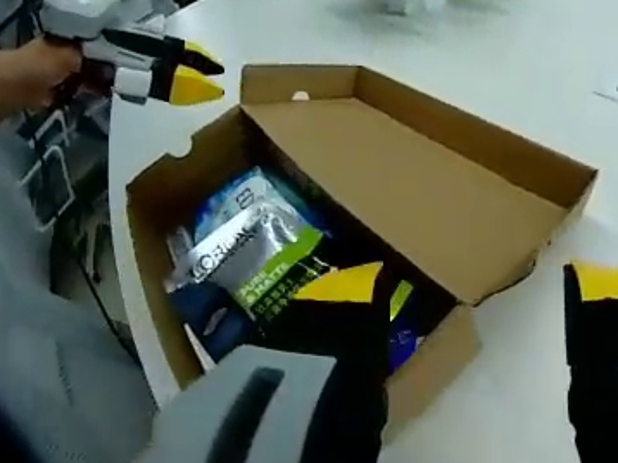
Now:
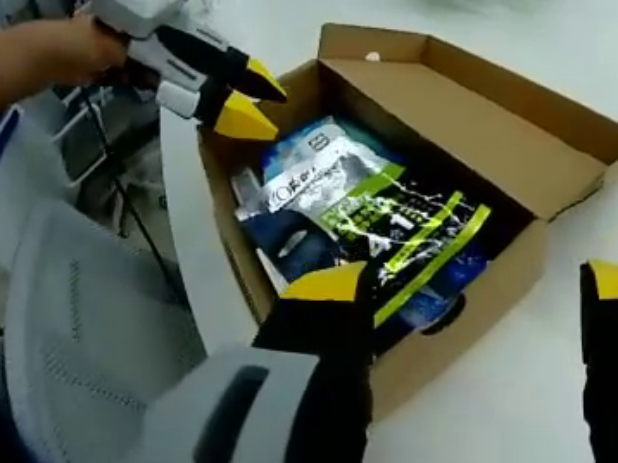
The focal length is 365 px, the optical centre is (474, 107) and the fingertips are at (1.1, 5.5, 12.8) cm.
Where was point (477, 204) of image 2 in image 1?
[398, 280]
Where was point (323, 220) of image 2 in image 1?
[242, 296]
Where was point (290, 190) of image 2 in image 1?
[213, 259]
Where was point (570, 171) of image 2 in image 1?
[512, 225]
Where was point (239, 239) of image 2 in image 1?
[165, 314]
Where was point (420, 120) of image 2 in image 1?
[336, 177]
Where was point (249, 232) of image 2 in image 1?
[176, 306]
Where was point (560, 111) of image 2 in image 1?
[505, 148]
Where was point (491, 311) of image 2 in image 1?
[429, 388]
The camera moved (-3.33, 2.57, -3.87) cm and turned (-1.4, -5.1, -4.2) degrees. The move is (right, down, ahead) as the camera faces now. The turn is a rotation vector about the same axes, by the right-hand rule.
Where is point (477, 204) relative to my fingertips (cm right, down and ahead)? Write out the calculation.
Match in image 1: (398, 280)
Lens distortion: too large to triangulate
Depth by eye ≈ 22.6 cm
Right of the camera ≈ 0.2 cm
Down from the camera ≈ 6.2 cm
From the fingertips = (right, down, depth) - fingertips = (0.2, 6.2, 22.6) - (1.1, 5.5, 12.8) = (-0.9, 0.7, 9.8) cm
Between the fingers? no
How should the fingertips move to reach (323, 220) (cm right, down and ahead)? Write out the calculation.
Match in image 1: (242, 296)
Lens distortion: too large to triangulate
Depth by eye ≈ 22.0 cm
Right of the camera ≈ -10.1 cm
Down from the camera ≈ 7.5 cm
From the fingertips = (right, down, depth) - fingertips = (-10.1, 7.5, 22.0) - (1.1, 5.5, 12.8) = (-11.2, 2.0, 9.2) cm
Between the fingers? no
